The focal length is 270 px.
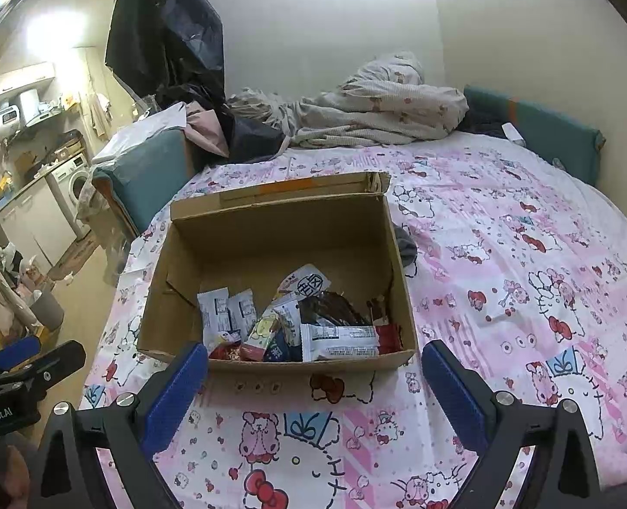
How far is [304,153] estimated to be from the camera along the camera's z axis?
37.56 inches

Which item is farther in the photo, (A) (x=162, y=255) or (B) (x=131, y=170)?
(B) (x=131, y=170)

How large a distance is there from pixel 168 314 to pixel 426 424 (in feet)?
1.061

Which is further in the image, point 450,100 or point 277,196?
point 450,100

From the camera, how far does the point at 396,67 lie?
976 mm

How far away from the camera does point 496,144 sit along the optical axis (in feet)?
2.758

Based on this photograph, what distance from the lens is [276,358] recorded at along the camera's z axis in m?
0.266

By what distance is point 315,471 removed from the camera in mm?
195

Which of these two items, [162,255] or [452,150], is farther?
[452,150]

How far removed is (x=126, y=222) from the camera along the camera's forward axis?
538mm

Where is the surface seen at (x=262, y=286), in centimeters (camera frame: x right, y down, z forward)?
(-7.1, 4.5, 36.5)

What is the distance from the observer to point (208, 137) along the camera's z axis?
3.085 ft

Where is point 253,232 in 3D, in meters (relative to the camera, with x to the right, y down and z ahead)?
(-0.080, -0.029, 0.351)

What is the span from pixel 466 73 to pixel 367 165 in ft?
3.832

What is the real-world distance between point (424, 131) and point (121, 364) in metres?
1.161

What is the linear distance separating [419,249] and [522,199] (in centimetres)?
37.4

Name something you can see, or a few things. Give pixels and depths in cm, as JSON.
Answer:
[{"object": "pink cartoon bedsheet", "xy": [499, 248], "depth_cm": 37.3}, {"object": "snack packets", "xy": [308, 326], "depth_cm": 27.2}, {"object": "cardboard box", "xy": [278, 240], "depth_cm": 36.4}]

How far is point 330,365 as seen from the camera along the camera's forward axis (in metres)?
0.216
